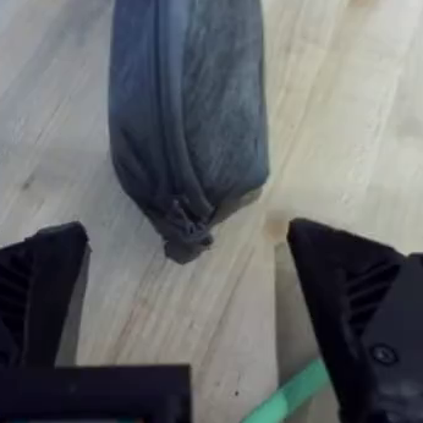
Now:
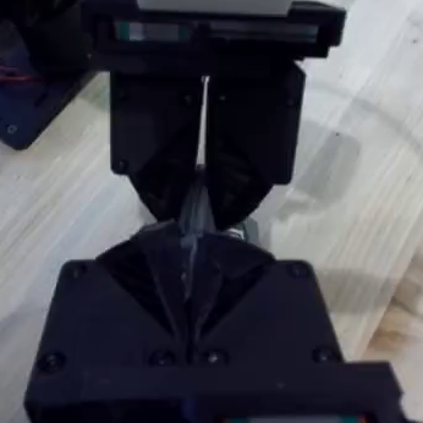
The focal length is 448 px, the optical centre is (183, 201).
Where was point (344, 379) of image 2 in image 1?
on the gripper
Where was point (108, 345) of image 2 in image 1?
on the gripper
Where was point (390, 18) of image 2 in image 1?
out of view
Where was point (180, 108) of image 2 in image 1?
out of view
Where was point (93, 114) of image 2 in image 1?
out of view
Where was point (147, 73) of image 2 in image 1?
out of view
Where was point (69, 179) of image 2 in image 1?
out of view
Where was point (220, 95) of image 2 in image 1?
out of view
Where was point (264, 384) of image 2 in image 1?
on the gripper
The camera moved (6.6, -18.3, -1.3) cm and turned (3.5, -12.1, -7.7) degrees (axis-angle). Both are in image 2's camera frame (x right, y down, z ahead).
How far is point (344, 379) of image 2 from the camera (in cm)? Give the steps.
Same point in image 1: it moves with the camera, so can't triangulate
Estimated depth ≈ 10.5 cm
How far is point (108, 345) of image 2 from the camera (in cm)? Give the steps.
Same point in image 1: it moves with the camera, so can't triangulate
Estimated depth ≈ 12.4 cm
